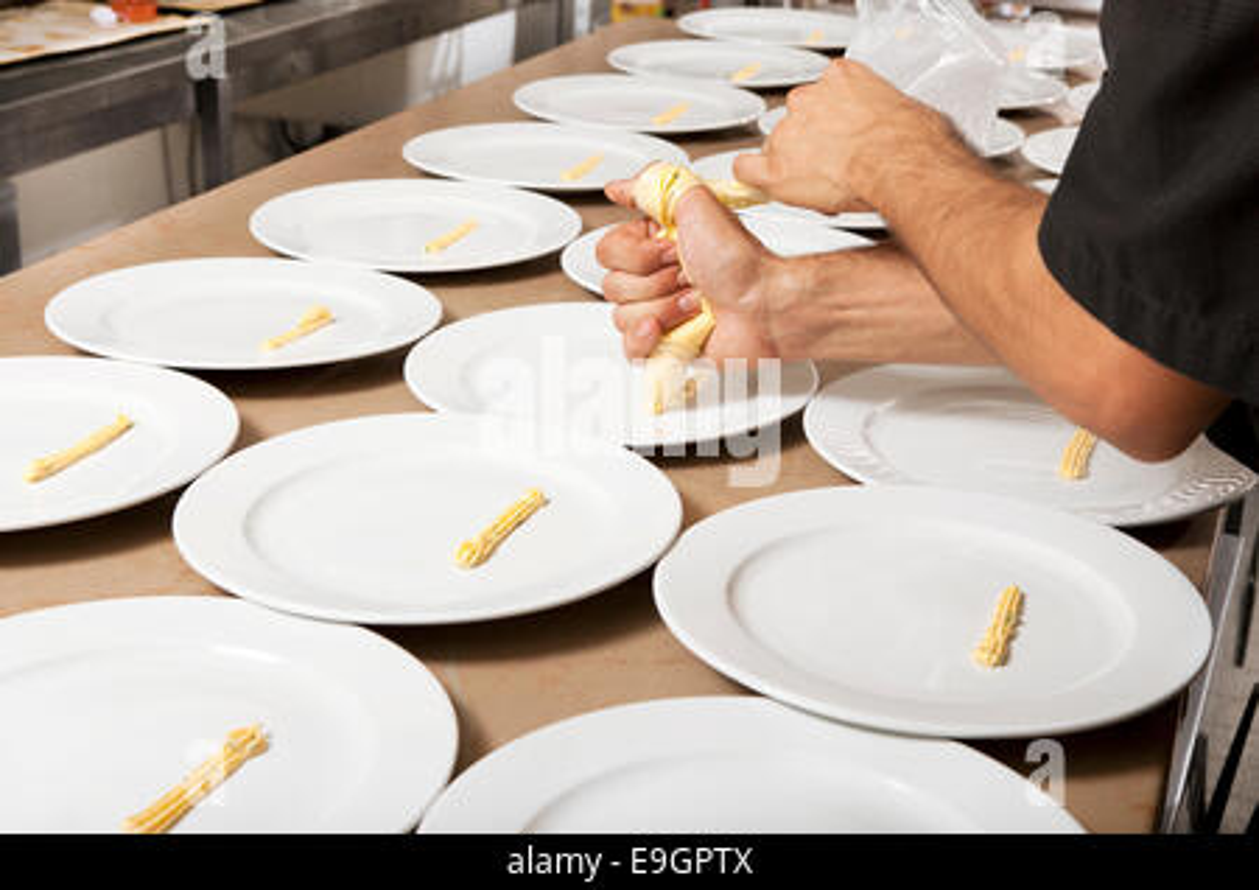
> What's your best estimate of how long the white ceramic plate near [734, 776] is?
11.2 in.
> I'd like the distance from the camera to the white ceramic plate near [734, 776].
41.9 in.
